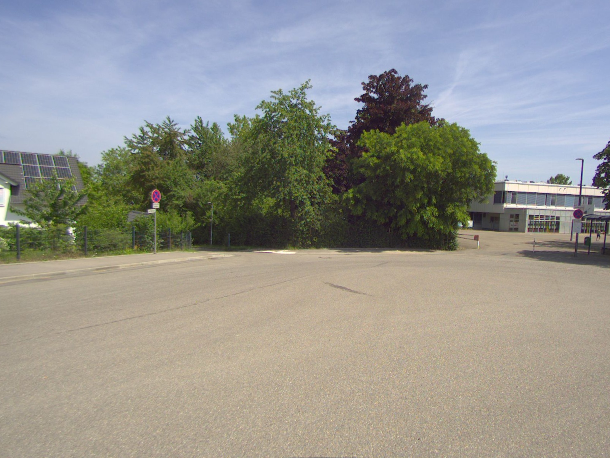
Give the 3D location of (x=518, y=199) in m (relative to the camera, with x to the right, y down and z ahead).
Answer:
(36.79, -4.81, 62.82)

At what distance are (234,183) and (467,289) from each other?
74.0ft

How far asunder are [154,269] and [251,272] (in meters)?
3.30

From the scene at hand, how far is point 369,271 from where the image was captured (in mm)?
13177

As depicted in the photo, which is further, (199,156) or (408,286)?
(199,156)

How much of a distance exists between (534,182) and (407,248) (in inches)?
1960

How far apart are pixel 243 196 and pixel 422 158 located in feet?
43.2

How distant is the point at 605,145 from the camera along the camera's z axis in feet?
72.5

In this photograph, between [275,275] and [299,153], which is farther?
[299,153]

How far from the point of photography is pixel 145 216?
755 inches

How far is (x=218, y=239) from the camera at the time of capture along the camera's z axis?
123 ft

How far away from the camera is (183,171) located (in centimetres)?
4498

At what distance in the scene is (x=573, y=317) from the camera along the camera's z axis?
6410 millimetres

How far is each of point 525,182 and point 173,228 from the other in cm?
6175

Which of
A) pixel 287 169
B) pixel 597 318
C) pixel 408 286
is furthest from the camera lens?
pixel 287 169

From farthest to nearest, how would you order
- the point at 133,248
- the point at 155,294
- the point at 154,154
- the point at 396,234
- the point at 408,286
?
the point at 154,154 → the point at 396,234 → the point at 133,248 → the point at 408,286 → the point at 155,294

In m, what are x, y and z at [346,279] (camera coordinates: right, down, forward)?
(1.20, 1.41, 10.79)

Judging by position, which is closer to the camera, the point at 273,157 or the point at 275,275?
the point at 275,275

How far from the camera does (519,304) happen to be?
7.62 metres

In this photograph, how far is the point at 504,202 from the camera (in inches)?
2434

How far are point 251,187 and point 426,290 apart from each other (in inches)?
824

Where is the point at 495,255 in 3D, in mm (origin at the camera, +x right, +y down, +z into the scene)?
(11837, 1553, 22681)

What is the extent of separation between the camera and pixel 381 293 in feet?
28.8
